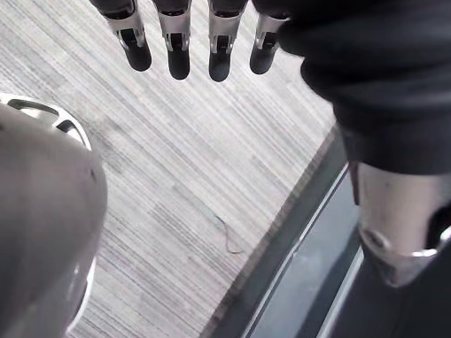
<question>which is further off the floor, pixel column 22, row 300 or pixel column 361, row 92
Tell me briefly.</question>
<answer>Of pixel column 22, row 300 and pixel column 361, row 92, pixel column 361, row 92 is higher.</answer>
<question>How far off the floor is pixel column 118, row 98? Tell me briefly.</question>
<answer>Relative to the floor, the height of pixel column 118, row 98 is 0.0cm.</answer>
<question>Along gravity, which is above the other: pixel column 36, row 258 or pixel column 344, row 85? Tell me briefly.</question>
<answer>The one that's higher is pixel column 344, row 85.</answer>
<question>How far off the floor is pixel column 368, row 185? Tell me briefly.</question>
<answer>Measured up from the floor, pixel column 368, row 185 is at 55.6cm.</answer>
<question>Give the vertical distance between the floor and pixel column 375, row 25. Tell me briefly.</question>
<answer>Measured up from the floor, pixel column 375, row 25 is at 57.7cm.</answer>
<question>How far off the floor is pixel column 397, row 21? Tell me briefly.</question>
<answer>Relative to the floor, the height of pixel column 397, row 21 is 58.0cm.</answer>
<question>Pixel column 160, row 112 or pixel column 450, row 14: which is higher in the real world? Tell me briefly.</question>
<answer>Of pixel column 160, row 112 and pixel column 450, row 14, pixel column 450, row 14 is higher.</answer>
